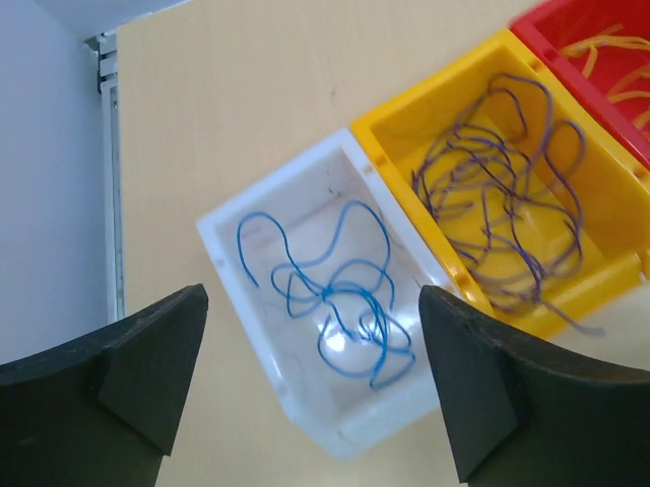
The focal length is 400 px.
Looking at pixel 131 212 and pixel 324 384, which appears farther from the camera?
pixel 131 212

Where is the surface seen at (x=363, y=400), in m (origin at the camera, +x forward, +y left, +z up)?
(0.290, -0.026, -0.111)

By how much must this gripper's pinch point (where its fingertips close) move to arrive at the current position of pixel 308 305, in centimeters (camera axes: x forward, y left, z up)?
(16.1, 0.9, -2.8)

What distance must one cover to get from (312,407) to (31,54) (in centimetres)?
41.3

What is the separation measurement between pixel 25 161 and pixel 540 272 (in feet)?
1.395

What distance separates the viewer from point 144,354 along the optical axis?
0.301 ft

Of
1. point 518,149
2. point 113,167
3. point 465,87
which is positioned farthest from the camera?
point 113,167

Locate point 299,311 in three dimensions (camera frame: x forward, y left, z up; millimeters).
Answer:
(310, 22, -49)

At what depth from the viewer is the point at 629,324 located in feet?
0.872

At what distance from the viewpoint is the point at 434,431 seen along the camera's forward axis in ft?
0.906

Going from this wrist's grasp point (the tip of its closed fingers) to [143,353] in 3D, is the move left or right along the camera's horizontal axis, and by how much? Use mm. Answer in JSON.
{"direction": "left", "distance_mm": 37}

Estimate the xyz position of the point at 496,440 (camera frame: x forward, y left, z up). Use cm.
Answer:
(7.4, -3.2, -3.6)

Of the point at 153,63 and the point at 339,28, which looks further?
the point at 153,63

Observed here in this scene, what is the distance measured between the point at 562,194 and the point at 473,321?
8.92 inches

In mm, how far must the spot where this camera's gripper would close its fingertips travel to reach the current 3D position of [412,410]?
147

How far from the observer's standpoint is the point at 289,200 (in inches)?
11.06

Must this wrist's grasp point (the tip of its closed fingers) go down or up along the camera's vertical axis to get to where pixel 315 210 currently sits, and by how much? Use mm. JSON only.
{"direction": "up", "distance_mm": 47}

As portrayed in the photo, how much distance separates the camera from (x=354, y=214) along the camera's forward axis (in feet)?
1.044

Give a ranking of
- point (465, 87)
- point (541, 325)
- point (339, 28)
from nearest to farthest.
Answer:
point (541, 325) → point (465, 87) → point (339, 28)

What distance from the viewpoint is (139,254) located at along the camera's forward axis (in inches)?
14.08

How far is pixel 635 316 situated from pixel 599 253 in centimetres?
4.7

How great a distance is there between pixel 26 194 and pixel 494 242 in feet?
1.246

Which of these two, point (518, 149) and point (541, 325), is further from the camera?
point (518, 149)

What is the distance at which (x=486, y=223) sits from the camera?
29.7 cm

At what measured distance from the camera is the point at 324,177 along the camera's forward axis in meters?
0.278

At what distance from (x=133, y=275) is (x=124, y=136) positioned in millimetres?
142

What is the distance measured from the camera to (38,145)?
13.95 inches
